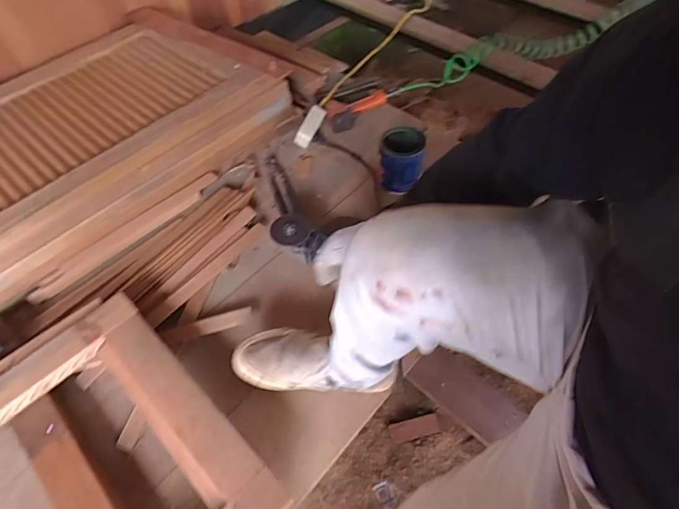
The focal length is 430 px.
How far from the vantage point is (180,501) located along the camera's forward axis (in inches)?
27.12

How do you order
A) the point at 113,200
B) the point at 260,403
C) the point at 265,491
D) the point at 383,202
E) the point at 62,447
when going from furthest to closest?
the point at 383,202 > the point at 113,200 > the point at 260,403 > the point at 62,447 > the point at 265,491

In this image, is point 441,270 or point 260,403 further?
point 260,403

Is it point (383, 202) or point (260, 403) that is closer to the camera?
point (260, 403)

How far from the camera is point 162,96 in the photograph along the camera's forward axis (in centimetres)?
106.0

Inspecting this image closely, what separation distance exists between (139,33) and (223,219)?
62.6 centimetres

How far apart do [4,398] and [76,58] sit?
2.991 feet

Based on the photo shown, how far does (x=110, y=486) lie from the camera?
0.675 m

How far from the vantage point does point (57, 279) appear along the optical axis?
927 millimetres

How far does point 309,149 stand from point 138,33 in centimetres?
58.3

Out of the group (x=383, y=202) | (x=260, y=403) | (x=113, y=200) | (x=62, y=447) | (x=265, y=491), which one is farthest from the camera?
(x=383, y=202)

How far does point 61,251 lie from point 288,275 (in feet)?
1.564

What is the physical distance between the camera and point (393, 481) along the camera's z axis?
1498mm

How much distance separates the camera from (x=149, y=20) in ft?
3.976

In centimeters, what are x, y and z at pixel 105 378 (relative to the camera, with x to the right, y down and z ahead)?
(-44.2, 23.4, 80.8)

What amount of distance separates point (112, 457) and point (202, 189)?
611 millimetres

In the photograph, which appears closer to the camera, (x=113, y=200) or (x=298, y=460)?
(x=298, y=460)

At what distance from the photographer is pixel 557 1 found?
210.4 cm

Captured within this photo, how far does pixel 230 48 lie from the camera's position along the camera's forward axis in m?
1.123

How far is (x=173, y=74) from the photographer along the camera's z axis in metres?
1.113

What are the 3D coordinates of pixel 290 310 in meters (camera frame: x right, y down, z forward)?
(-0.107, 0.122, 0.929)

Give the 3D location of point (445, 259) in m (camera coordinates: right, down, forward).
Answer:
(0.092, 0.005, 0.369)

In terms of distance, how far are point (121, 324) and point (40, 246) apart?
0.854 ft
